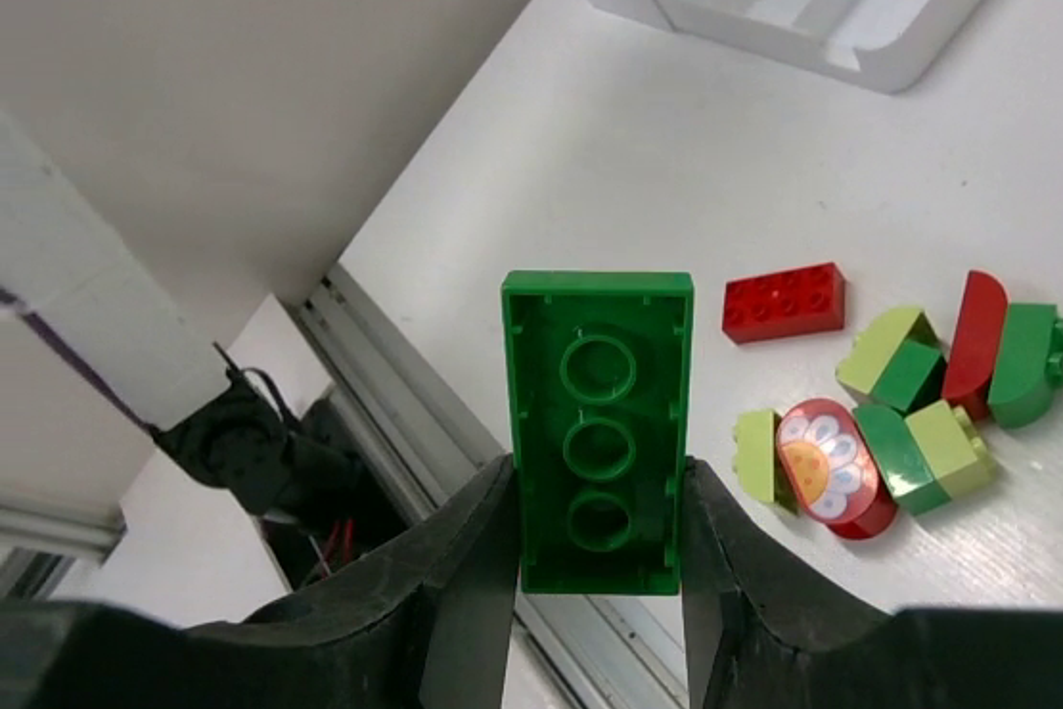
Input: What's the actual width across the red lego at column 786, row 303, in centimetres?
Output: I'd say 3.4 centimetres.
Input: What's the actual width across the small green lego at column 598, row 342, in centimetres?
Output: I'd say 3.1 centimetres.
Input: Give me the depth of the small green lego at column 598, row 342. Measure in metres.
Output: The camera is 0.130 metres from the small green lego at column 598, row 342.
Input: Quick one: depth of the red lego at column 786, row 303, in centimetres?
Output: Roughly 39.8 centimetres from the viewpoint.
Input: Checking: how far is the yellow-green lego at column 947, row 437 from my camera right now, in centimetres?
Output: About 31.4 centimetres.
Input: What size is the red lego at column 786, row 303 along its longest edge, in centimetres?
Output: I'd guess 6.5 centimetres.
